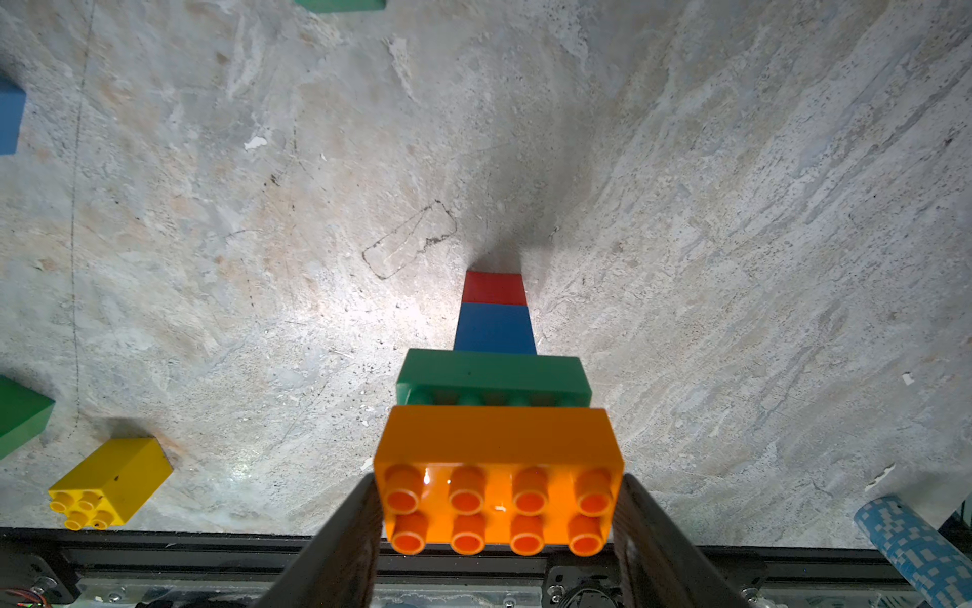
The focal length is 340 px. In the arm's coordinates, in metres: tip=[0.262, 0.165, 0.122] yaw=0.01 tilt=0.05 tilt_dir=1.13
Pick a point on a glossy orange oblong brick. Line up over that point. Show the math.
Glossy orange oblong brick: at (534, 454)
Going straight down, the gripper lands at: (497, 495)
Error right in the picture ≈ 0.010 m
Error up in the picture ≈ 0.017 m
Picture right, in the arm's axes = (cos(yaw), sin(yaw)) = (cos(0.01), sin(0.01)) = (1.000, 0.010)
Picture up, in the arm's axes = (-sin(yaw), cos(yaw)) = (-0.010, 1.000)
Move = error right × picture right + error up × picture up = 0.010 × (1.000, 0.010) + 0.017 × (-0.010, 1.000) = (0.010, 0.017) m
Target = tip + move = (0.262, 0.165) + (0.010, 0.017) = (0.272, 0.182) m
Length of the move = √(0.010² + 0.017²) = 0.01972 m
Lined up already (within 0.02 m)? 0.01972 < 0.02, so yes
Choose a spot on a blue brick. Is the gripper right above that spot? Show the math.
Blue brick: at (494, 328)
Going straight down, the gripper lands at: (497, 495)
Error right in the picture ≈ 0.000 m
Error up in the picture ≈ 0.015 m
Picture right, in the arm's axes = (cos(yaw), sin(yaw)) = (cos(0.01), sin(0.01)) = (1.000, 0.010)
Picture up, in the arm's axes = (-sin(yaw), cos(yaw)) = (-0.010, 1.000)
Move = error right × picture right + error up × picture up = 0.000 × (1.000, 0.010) + 0.015 × (-0.010, 1.000) = (0.000, 0.015) m
Target = tip + move = (0.262, 0.165) + (0.000, 0.015) = (0.262, 0.180) m
Length of the move = √(0.000² + 0.015²) = 0.015 m
Lined up (within 0.02 m)? 0.015 < 0.02, so yes
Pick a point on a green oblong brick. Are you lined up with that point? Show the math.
Green oblong brick: at (453, 376)
Going straight down, the gripper lands at: (497, 495)
Error right in the picture ≈ -0.013 m
Error up in the picture ≈ 0.018 m
Picture right, in the arm's axes = (cos(yaw), sin(yaw)) = (cos(0.01), sin(0.01)) = (1.000, 0.010)
Picture up, in the arm's axes = (-sin(yaw), cos(yaw)) = (-0.010, 1.000)
Move = error right × picture right + error up × picture up = -0.013 × (1.000, 0.010) + 0.018 × (-0.010, 1.000) = (-0.013, 0.018) m
Target = tip + move = (0.262, 0.165) + (-0.013, 0.018) = (0.249, 0.183) m
Length of the move = √((-0.013)² + 0.018²) = 0.022 m
Lined up (within 0.02 m)? 0.022 ≥ 0.02, so no
